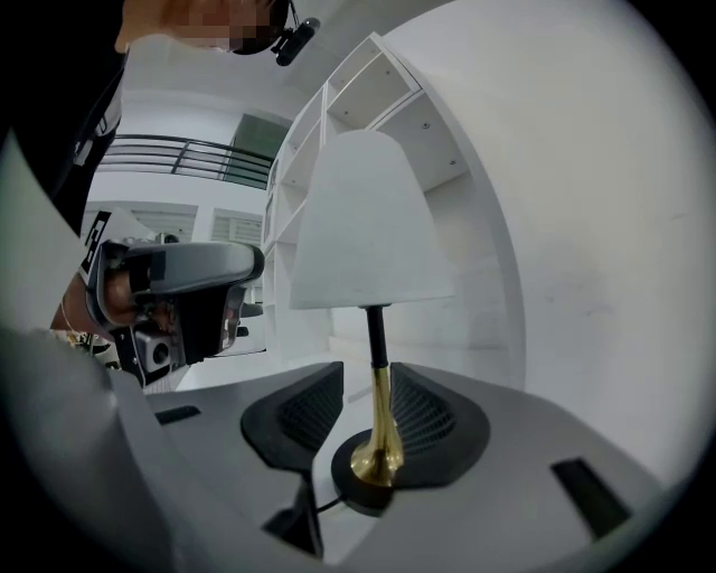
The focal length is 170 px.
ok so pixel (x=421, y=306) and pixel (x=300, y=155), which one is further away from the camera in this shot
pixel (x=300, y=155)
